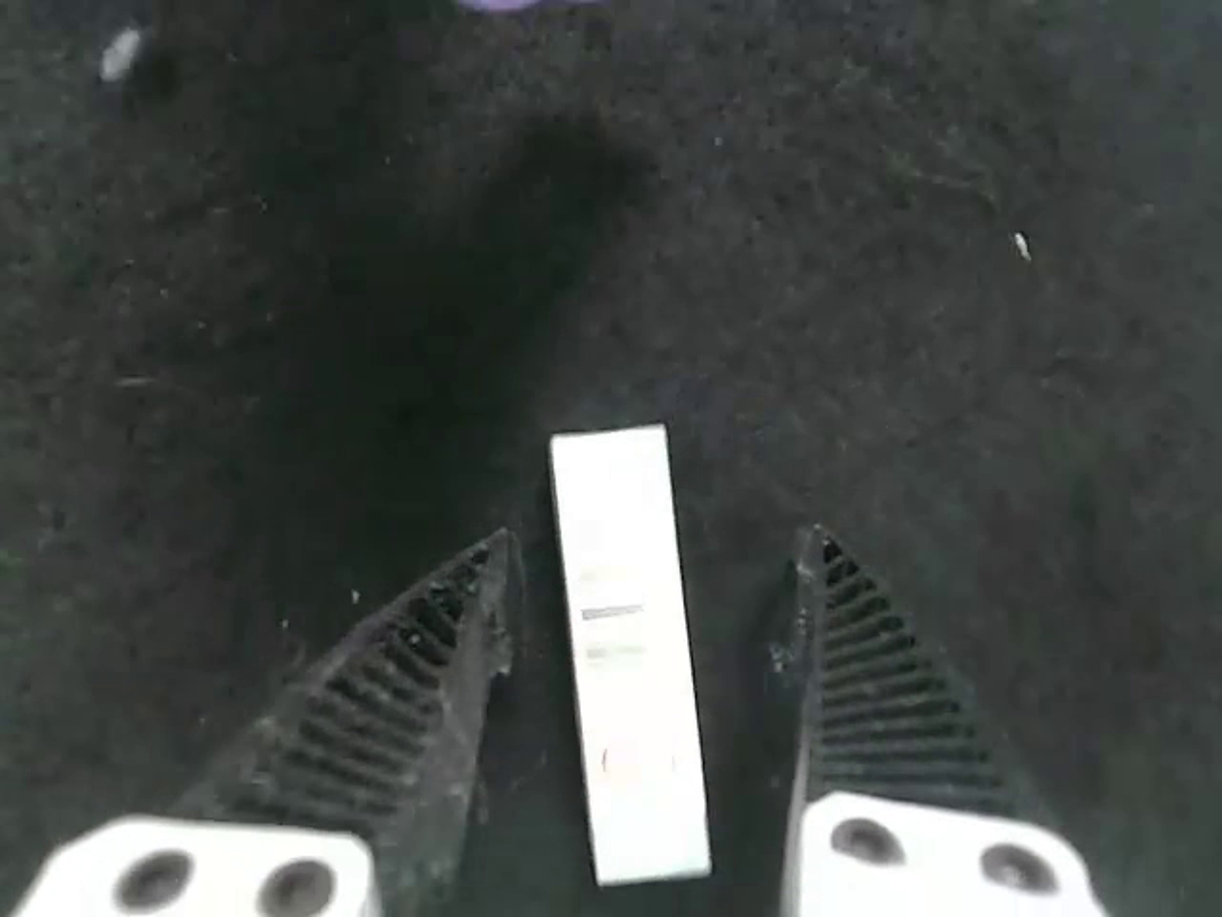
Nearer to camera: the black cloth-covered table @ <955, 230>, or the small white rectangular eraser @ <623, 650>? I'd say the small white rectangular eraser.
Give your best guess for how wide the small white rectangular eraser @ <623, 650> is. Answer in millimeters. Somewhere near 17 millimeters.
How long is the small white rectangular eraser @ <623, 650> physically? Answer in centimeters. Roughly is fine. 6 centimeters, roughly.
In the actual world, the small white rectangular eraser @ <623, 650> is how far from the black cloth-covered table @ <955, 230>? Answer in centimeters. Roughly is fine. My estimate is 9 centimeters.
